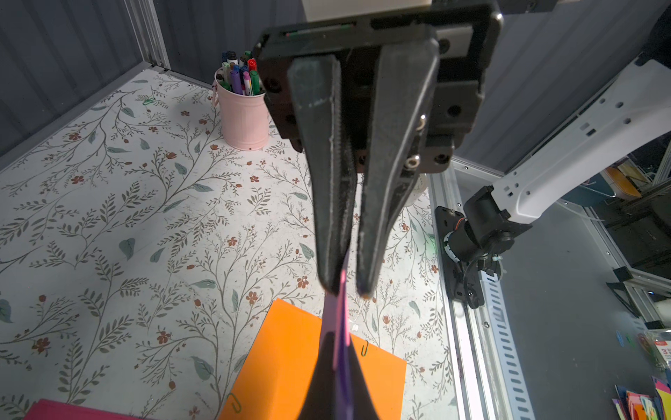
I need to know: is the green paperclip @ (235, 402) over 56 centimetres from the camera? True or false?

false

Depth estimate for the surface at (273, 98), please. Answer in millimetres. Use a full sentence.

The surface at (273, 98) appears at a camera distance of 116 millimetres.

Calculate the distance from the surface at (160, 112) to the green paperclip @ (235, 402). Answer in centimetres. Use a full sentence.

Measured in 3D, the distance from the surface at (160, 112) to the green paperclip @ (235, 402) is 50.5 centimetres.

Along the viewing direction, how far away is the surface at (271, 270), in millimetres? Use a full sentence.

The surface at (271, 270) has a depth from the camera of 365 millimetres.

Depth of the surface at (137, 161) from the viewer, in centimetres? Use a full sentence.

Along the camera's viewing axis, the surface at (137, 161) is 40.7 centimetres out.

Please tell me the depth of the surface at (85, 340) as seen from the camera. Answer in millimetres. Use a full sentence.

In this image, the depth of the surface at (85, 340) is roughly 267 millimetres.

